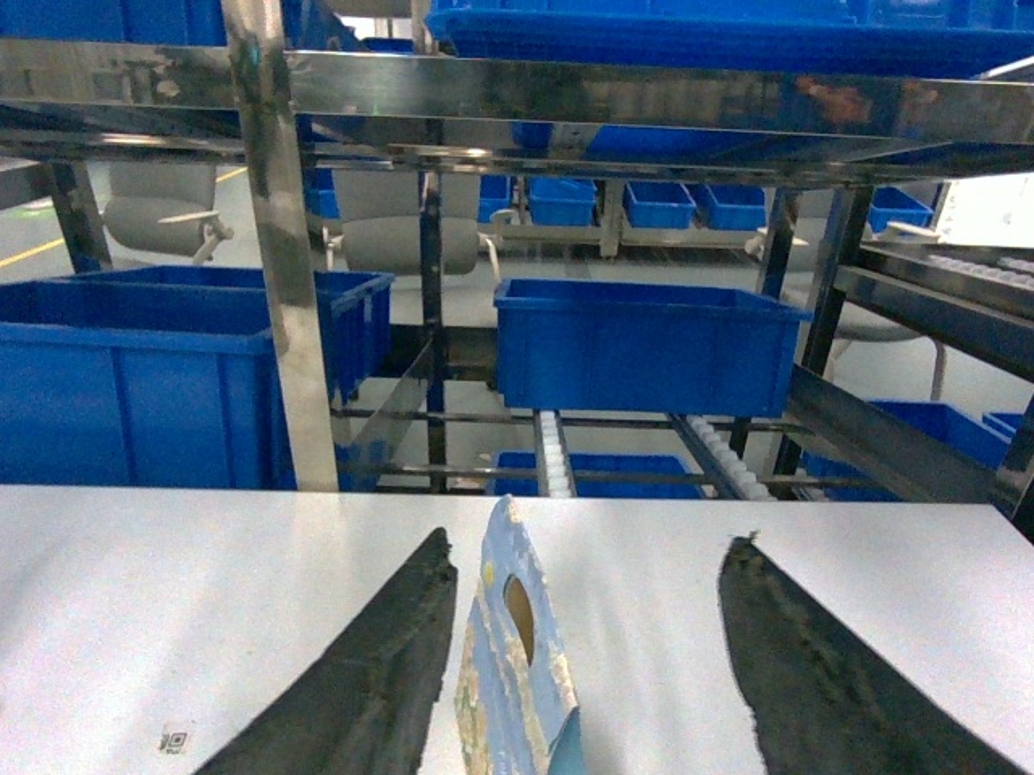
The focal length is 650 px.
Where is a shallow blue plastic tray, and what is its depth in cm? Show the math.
Location: (584, 346)
Opposite edges: (498, 342), (792, 353)
Size in pixels = √((792 - 498)² + (353 - 342)²) = 294 px
Actual size ≈ 43.7 cm
Depth = focal length × actual size / size in pixels = 650 × 43.7 / 294 = 96.6 cm
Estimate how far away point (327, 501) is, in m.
0.564
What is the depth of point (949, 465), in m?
0.731
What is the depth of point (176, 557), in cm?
50.4
